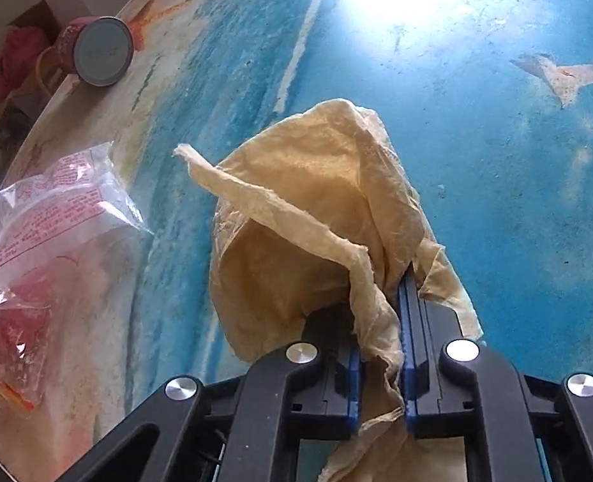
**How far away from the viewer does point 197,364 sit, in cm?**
about 16.9 cm

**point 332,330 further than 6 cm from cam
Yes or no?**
yes

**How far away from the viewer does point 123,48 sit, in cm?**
about 31.4 cm

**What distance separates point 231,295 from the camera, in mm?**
about 116 mm

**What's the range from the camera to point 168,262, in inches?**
about 7.9 in

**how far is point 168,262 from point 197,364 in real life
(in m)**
about 0.058 m

